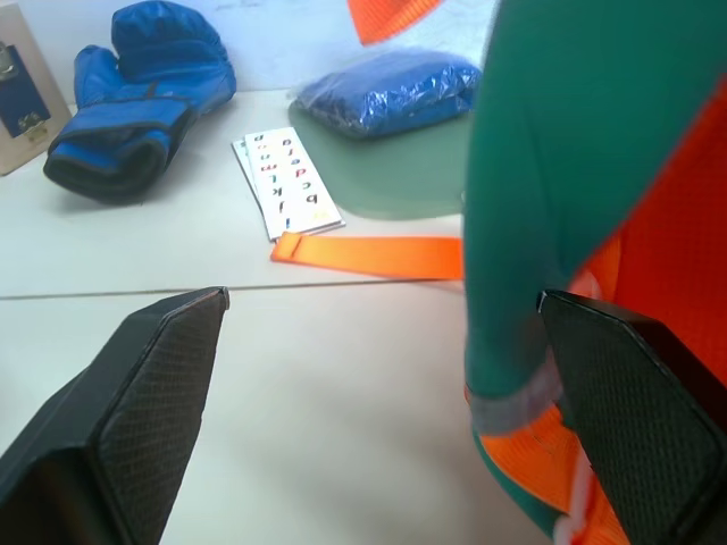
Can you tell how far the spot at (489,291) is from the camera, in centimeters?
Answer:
About 9.6 centimeters from the camera.
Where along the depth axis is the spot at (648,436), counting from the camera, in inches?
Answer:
Roughly 2.6 inches.
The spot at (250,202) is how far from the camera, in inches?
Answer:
Estimated at 14.4 inches.
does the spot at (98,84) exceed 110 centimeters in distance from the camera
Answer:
No.
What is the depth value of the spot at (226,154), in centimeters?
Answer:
Depth: 45.3 centimeters.
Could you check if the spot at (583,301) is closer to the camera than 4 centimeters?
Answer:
No.
